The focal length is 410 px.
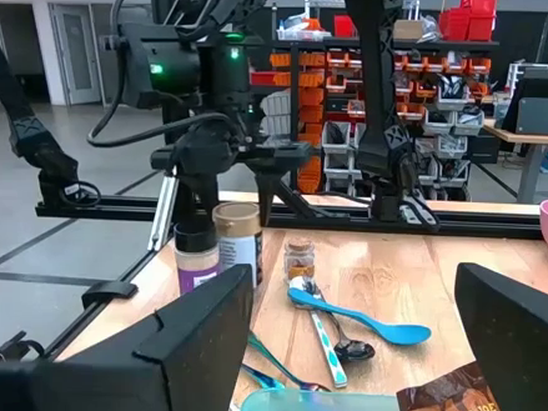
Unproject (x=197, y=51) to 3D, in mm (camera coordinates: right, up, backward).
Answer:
(-73, 151, -408)

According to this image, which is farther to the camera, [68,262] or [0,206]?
[0,206]

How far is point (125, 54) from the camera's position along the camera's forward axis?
38.1cm

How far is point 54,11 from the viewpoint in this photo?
570.0cm

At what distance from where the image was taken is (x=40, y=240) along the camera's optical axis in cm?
267.5

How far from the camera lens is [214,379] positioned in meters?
0.080

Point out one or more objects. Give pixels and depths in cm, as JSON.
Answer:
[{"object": "jar", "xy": [240, 245], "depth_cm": 46.2}]

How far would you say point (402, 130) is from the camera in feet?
2.106

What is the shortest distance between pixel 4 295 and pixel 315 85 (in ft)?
6.495

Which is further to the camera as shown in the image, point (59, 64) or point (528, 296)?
point (59, 64)

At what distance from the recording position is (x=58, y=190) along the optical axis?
767mm

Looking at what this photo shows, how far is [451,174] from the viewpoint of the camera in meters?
2.191

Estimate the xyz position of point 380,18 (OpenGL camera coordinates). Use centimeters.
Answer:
(14.6, 25.6, -54.3)

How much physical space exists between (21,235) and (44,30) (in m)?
4.193

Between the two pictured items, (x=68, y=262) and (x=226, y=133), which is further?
(x=68, y=262)

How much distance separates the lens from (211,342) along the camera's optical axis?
0.254ft

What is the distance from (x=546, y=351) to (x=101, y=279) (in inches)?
93.15

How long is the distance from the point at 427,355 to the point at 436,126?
1935 mm
